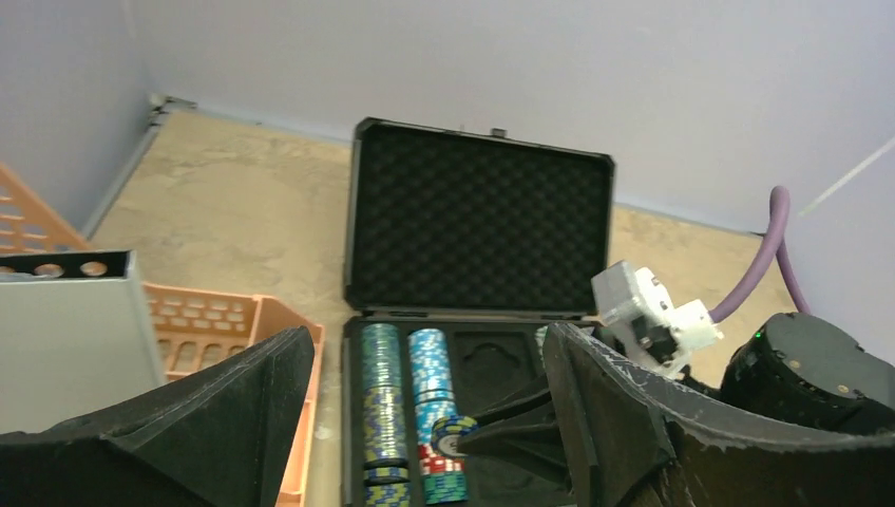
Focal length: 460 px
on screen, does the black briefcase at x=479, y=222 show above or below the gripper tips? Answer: Above
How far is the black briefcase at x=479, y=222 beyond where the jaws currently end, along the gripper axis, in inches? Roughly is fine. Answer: 13 in
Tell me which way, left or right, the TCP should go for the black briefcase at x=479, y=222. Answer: Right
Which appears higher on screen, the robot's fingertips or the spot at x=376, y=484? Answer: The robot's fingertips
